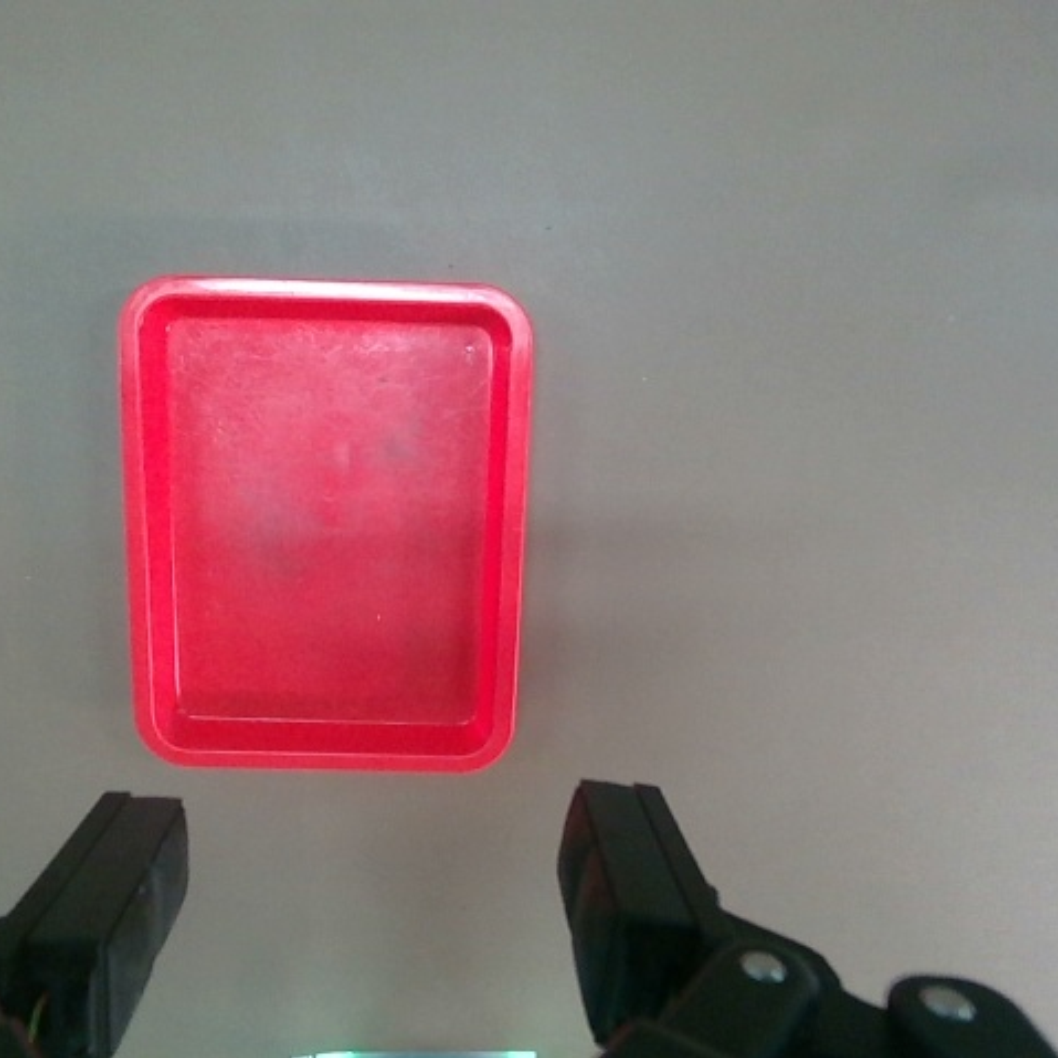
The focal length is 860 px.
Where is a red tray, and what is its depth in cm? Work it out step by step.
Position in the image: (325, 436)
Opposite edges: (313, 765), (327, 284)
Apparent size = sqrt((327 - 313)^2 + (765 - 284)^2) = 481 px
Actual size: about 32.8 cm
Distance = focal length * actual size / apparent size = 860 * 32.8 / 481 = 58.6 cm
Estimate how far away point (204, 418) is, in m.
0.582
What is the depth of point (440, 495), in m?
0.593
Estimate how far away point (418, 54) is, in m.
0.540
